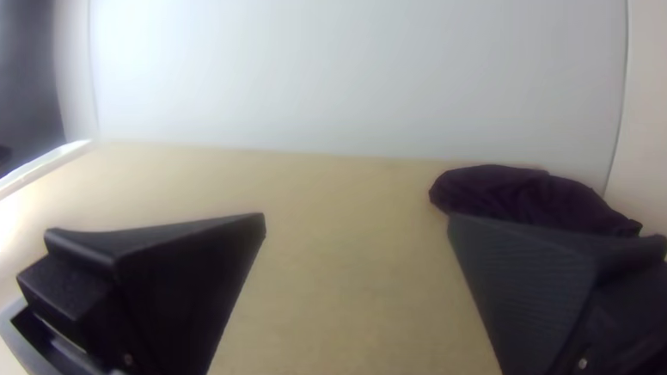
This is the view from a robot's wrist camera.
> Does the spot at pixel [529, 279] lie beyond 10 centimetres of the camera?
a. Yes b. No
b
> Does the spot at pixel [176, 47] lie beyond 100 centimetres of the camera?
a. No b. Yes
a
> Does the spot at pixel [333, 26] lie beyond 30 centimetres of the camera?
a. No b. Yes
b
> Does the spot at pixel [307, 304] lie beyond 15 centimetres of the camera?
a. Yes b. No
a
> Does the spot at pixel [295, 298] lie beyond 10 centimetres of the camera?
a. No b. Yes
b
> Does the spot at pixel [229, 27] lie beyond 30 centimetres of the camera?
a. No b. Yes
b
